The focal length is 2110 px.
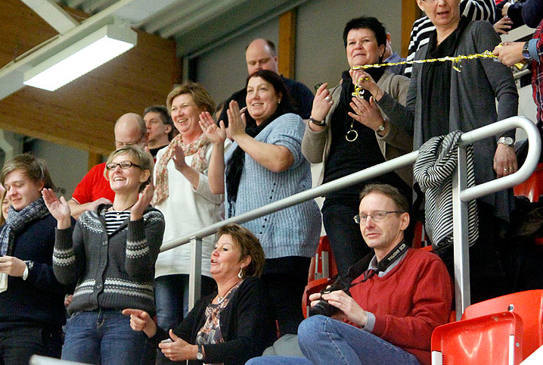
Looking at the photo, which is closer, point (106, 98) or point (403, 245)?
point (403, 245)

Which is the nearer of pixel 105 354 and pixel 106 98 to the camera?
pixel 105 354

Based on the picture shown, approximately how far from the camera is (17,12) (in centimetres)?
1955

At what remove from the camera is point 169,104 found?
30.9 ft

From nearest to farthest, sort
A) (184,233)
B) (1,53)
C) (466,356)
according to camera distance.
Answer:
(466,356), (184,233), (1,53)

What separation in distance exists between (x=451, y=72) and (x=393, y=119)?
35cm

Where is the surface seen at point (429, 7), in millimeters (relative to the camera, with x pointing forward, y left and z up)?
(7467, -561, 617)

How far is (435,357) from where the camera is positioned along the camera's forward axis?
5929mm

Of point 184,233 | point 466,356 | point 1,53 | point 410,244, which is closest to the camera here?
point 466,356

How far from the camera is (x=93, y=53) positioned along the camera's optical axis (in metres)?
15.2

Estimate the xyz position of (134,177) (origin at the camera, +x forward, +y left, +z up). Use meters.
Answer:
(8.15, 0.53, 0.02)

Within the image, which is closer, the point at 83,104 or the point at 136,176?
the point at 136,176

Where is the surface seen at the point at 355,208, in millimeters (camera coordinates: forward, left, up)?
(7372, -295, -91)

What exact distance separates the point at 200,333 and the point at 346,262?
595 millimetres

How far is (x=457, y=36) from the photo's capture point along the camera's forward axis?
7344mm

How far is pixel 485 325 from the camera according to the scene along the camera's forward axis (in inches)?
224

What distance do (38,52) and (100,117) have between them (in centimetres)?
438

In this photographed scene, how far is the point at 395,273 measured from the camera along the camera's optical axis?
6.53 metres

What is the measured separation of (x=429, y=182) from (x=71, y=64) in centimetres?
939

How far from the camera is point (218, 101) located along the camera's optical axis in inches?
820

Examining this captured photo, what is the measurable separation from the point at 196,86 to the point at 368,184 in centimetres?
221

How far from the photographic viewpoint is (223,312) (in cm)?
736

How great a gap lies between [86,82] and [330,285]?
13217mm
